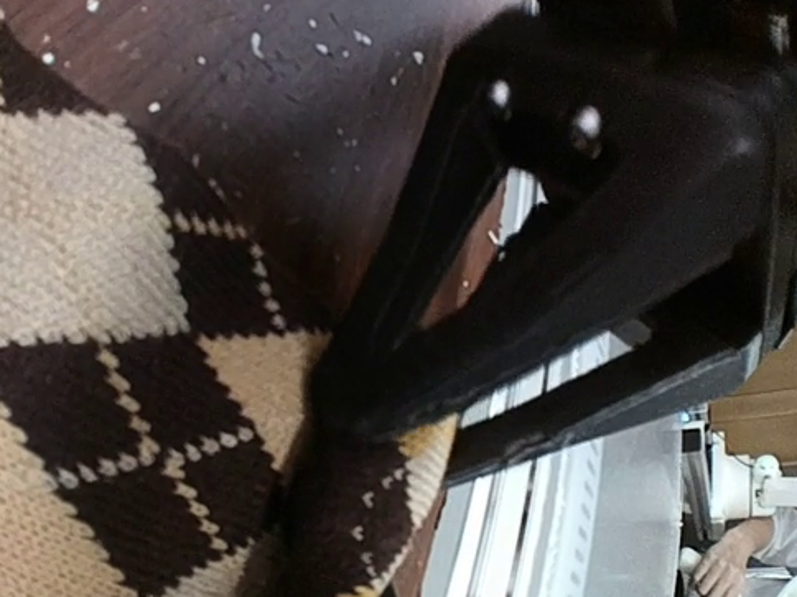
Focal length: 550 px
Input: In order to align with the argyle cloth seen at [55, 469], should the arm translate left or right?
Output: Left
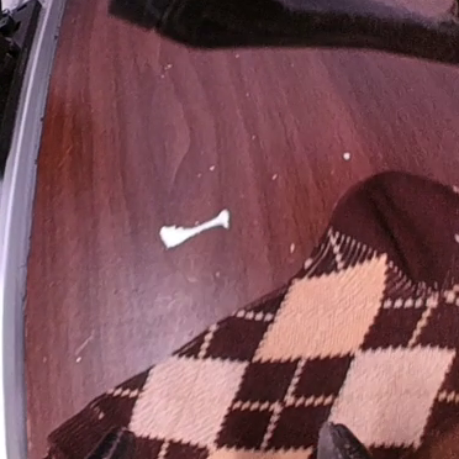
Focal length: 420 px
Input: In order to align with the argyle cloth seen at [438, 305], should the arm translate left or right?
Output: Right
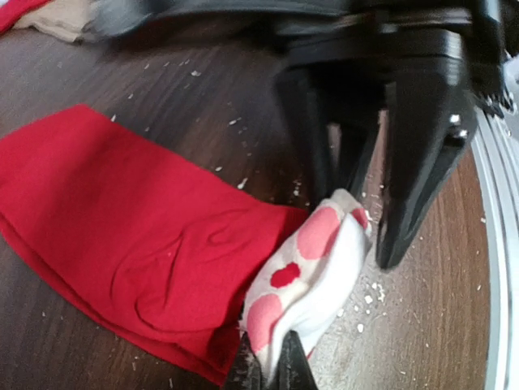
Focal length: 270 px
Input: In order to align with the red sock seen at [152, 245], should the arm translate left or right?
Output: Left
